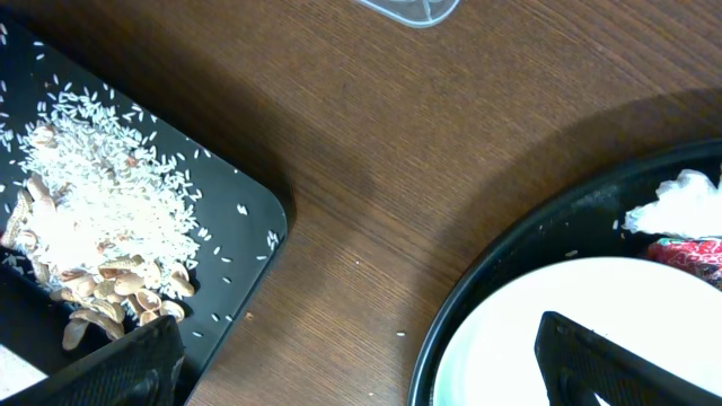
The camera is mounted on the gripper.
Rotate the picture 90 degrees anticlockwise: which edge, top or bottom, is the tray at [31, 61] now closer to?

Bottom

Which border of the frame, left or right, lies furthest from the tray at [31, 61]?

Right

